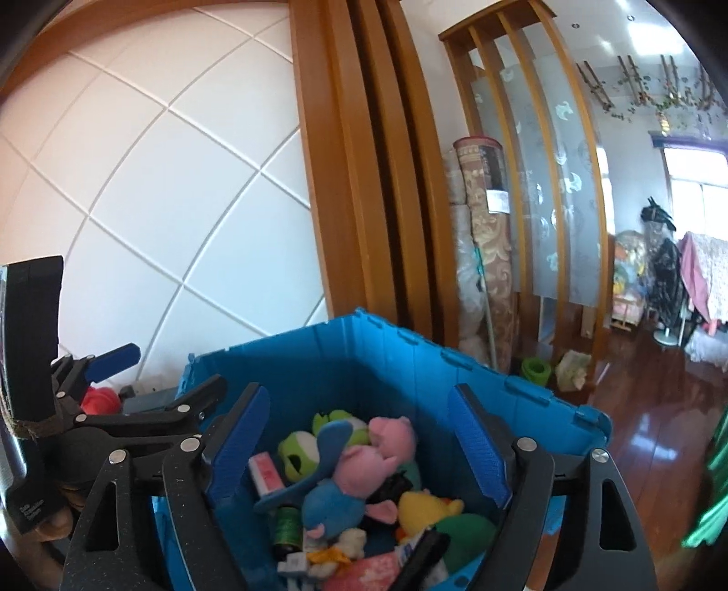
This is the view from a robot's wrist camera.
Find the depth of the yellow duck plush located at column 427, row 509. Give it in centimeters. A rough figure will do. 34
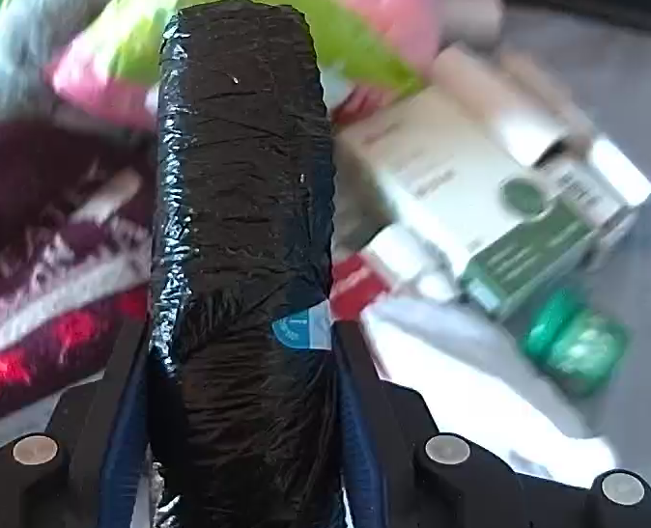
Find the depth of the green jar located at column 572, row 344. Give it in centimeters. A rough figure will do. 26
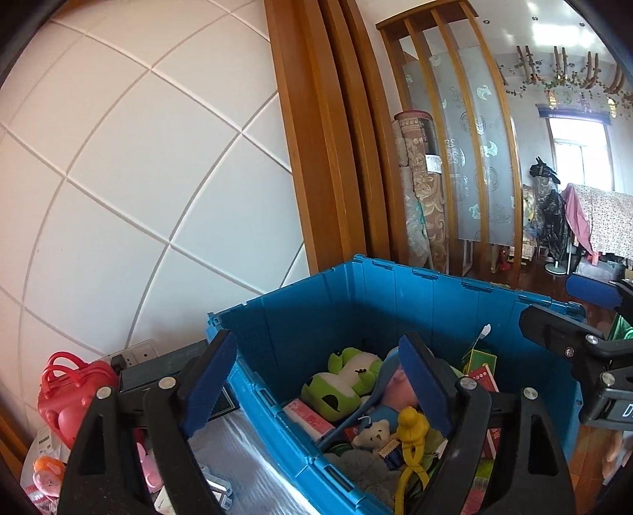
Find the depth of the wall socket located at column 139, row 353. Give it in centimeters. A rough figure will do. 58
